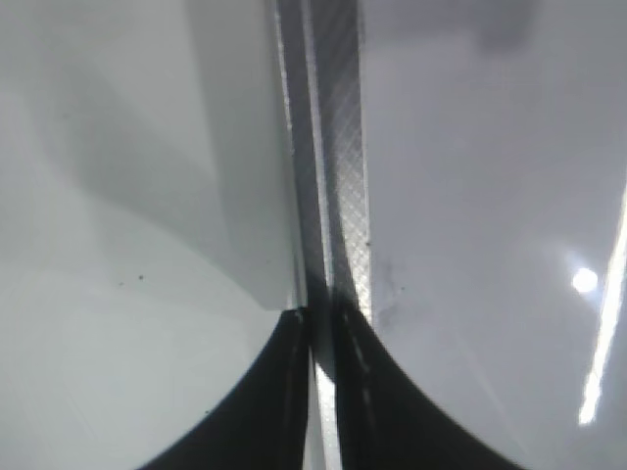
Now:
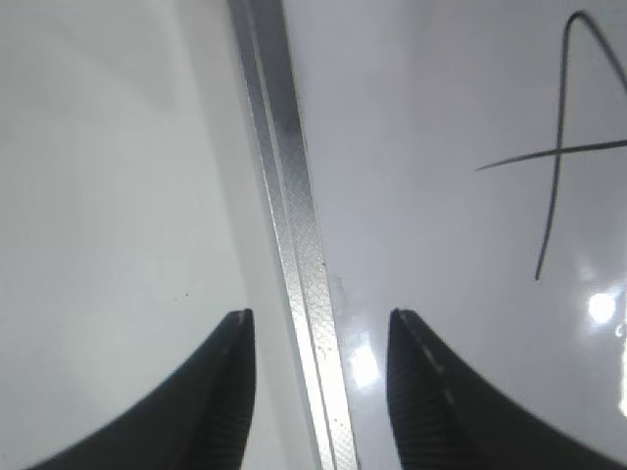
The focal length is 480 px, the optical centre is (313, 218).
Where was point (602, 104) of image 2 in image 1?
out of view
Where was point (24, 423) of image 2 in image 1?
out of view
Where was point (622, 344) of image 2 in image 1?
out of view
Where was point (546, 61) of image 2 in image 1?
out of view
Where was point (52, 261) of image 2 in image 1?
out of view
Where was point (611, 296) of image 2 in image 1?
out of view
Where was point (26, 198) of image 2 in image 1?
out of view
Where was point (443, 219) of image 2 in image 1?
[516, 205]
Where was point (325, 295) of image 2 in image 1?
moved
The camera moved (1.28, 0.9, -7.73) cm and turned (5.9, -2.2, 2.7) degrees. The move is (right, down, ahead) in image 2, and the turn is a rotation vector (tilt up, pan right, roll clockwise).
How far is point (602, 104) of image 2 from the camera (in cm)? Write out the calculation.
Match in image 1: out of view, so can't triangulate
Depth by eye ≈ 23.6 cm
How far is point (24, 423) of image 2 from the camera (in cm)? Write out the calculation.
Match in image 1: out of view, so can't triangulate
Depth by eye ≈ 26.0 cm
